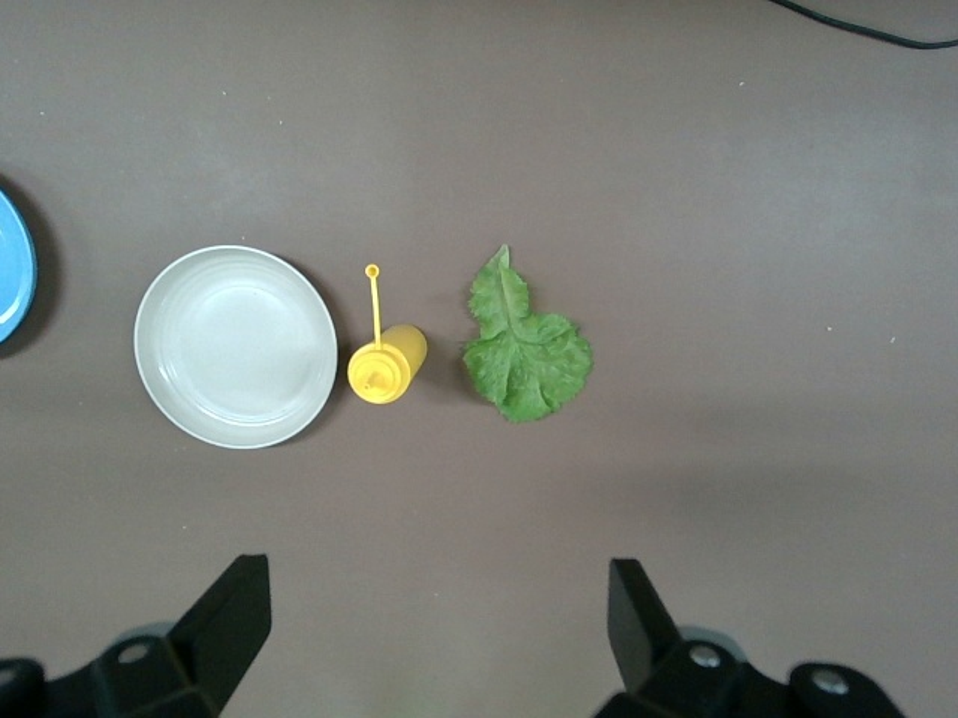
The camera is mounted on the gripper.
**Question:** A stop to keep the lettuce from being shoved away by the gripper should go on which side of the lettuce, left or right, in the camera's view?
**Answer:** Right.

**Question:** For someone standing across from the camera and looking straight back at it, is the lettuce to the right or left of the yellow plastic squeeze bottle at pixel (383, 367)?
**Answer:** Left.

